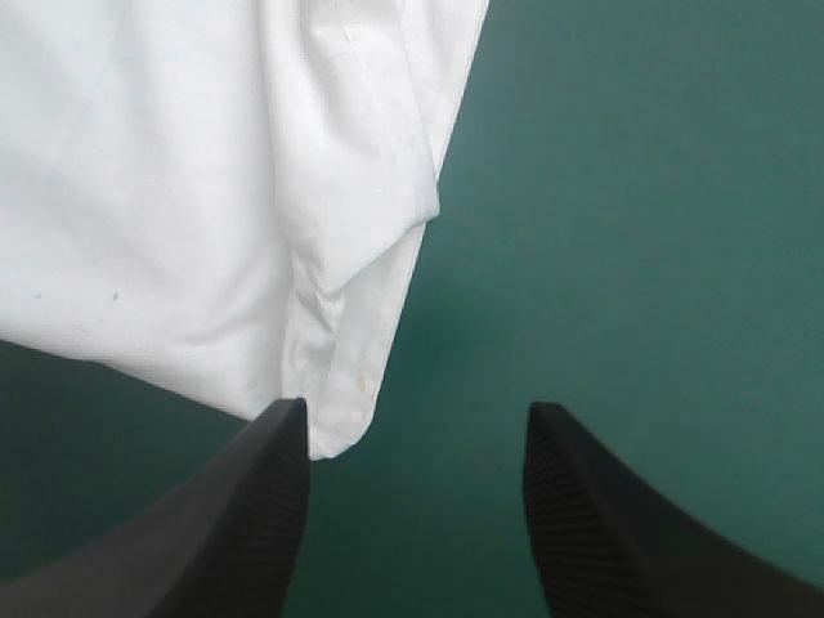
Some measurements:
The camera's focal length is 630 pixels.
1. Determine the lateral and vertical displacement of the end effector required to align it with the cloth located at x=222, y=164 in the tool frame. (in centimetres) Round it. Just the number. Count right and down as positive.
(-7, -3)
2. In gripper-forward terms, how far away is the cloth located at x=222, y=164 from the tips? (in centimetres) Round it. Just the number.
14
